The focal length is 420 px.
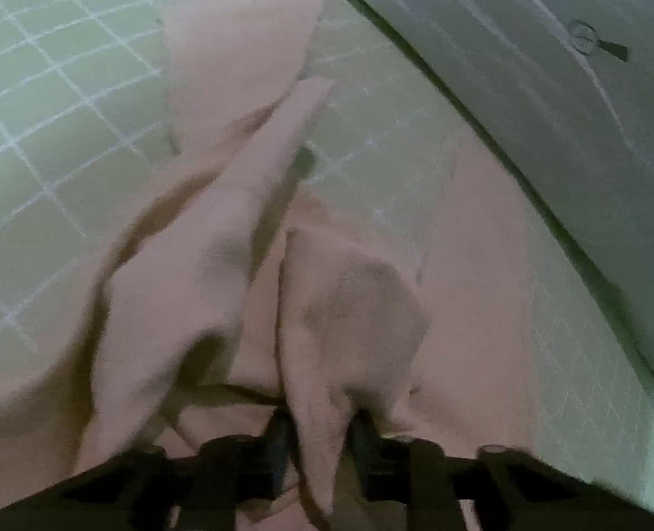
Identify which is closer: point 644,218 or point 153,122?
point 153,122

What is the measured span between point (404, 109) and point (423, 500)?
1.142 feet

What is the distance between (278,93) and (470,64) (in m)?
0.195

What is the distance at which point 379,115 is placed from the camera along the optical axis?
0.330 meters

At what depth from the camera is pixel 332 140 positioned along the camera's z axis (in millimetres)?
287

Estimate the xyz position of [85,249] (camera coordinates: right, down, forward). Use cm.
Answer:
(-11.5, -1.0, 17.3)

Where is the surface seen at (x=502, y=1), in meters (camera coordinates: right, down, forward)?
(0.150, -0.236, 0.281)

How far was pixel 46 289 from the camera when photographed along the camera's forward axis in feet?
0.513

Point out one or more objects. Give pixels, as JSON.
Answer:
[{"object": "fabric", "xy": [321, 419]}, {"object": "pale pink garment", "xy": [221, 275]}]

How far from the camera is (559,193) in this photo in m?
0.362

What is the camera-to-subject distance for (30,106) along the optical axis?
0.591 ft

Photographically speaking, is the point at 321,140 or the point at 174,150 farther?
the point at 321,140

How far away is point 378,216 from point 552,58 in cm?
21.8

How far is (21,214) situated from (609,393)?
1.845ft

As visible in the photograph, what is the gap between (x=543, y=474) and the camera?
7.3 centimetres

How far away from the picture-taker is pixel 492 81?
338 millimetres

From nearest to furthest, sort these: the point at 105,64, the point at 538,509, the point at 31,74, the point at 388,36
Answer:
1. the point at 538,509
2. the point at 31,74
3. the point at 105,64
4. the point at 388,36

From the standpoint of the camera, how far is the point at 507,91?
0.334 metres
